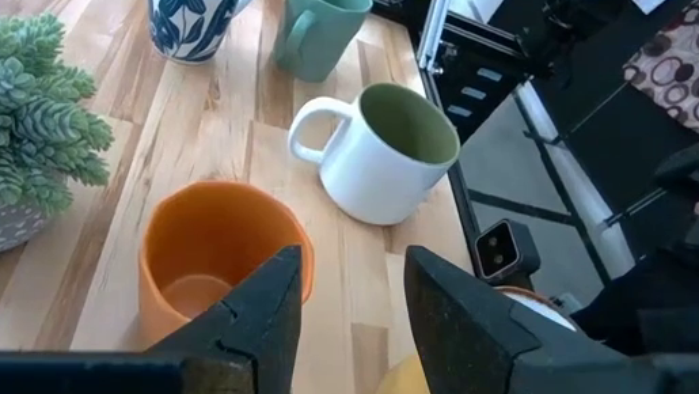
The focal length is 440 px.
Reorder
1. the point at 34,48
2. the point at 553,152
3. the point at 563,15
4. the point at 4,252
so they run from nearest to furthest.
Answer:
the point at 34,48, the point at 4,252, the point at 563,15, the point at 553,152

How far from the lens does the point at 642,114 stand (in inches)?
85.07

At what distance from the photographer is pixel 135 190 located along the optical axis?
12.59 inches

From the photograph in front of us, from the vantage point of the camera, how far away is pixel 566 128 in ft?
8.331

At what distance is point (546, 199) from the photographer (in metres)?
2.332

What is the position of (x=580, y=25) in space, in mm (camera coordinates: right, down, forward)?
(355, -266, 696)

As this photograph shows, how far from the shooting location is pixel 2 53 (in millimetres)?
183

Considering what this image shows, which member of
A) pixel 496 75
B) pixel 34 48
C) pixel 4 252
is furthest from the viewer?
pixel 496 75

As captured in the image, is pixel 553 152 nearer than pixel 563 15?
No

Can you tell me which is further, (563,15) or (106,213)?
(563,15)

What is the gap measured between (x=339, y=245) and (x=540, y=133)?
2.684 metres

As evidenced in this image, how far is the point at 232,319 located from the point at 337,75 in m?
0.495

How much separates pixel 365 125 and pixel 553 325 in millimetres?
282

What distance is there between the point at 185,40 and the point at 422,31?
404 millimetres

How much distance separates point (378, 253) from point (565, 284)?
6.062 ft

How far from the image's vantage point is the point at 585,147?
2.454 m

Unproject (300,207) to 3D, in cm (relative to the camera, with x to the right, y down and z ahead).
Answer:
(-4.3, 0.9, 38.1)

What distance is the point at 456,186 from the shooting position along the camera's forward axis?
0.494m

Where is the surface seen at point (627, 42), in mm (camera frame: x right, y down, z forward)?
(1358, -755, 2219)

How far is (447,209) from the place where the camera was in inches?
18.28

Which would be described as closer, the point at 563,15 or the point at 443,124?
the point at 443,124

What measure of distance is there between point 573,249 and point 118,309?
88.52 inches

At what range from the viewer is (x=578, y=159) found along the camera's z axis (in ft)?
8.151
